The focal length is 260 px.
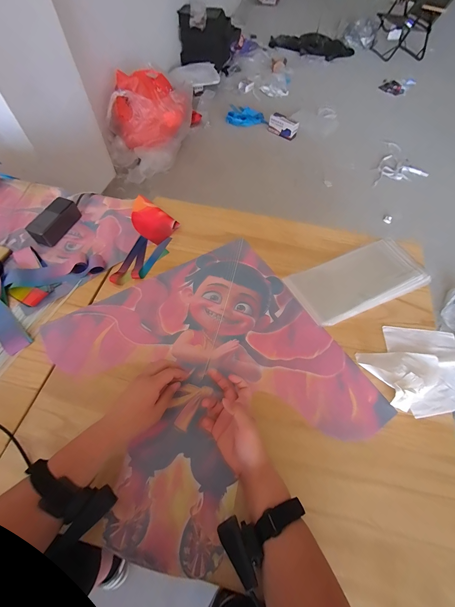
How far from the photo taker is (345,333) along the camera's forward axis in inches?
22.22

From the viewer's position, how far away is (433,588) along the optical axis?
1.200 feet

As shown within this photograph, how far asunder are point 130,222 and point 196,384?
479 mm

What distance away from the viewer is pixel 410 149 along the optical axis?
171.7cm

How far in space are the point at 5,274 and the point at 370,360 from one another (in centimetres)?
82.8

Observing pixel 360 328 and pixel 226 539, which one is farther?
pixel 360 328

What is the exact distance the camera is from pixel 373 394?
50.1 cm

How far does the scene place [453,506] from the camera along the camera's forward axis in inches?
15.44

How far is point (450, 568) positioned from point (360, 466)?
0.164m

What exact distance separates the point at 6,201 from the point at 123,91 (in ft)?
3.725

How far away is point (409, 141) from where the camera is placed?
1.758m

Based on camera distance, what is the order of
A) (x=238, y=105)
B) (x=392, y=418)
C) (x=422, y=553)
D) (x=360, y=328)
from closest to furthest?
1. (x=422, y=553)
2. (x=392, y=418)
3. (x=360, y=328)
4. (x=238, y=105)

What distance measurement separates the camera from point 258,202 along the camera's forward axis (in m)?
1.690

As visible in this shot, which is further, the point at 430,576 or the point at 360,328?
the point at 360,328

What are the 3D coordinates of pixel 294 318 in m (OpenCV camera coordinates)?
(0.152, 0.034, 0.581)

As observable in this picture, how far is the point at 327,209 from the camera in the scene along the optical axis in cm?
154.0

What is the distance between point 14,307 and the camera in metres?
0.559

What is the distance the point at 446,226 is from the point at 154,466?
1.796 metres

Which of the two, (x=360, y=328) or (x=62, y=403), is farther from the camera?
(x=360, y=328)

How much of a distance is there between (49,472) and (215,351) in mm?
313

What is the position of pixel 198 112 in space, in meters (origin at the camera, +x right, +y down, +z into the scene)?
(-0.216, -1.416, 1.895)

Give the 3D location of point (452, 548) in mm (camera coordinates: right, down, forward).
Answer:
(332, 361, 376)

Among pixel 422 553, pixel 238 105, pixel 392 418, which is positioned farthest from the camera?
pixel 238 105
